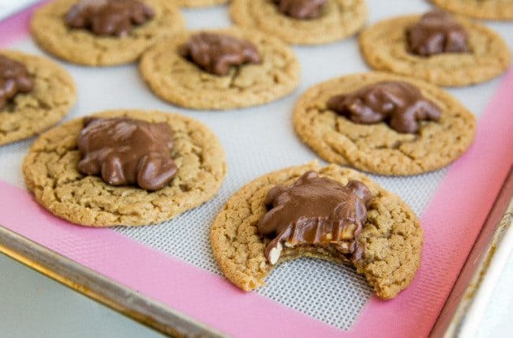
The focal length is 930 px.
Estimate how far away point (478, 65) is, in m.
0.479
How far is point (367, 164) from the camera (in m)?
0.412
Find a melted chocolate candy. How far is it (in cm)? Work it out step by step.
Location: (315, 215)
Endpoints: (258, 224), (368, 206)
Apparent size = √((368 - 258)² + (224 - 206)²) = 111 px
Physical size ≈ 4.3 cm
Depth = focal length · physical size / apparent size = 930 · 4.3 / 111 = 36.0 cm
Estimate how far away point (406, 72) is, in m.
0.477
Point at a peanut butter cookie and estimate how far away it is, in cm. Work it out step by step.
Location: (376, 234)
Endpoints: (211, 228), (421, 241)
Apparent size = √((421 - 211)² + (241 - 228)²) = 210 px
Physical size ≈ 8.3 cm
Depth = focal length · physical size / apparent size = 930 · 8.3 / 210 = 36.8 cm
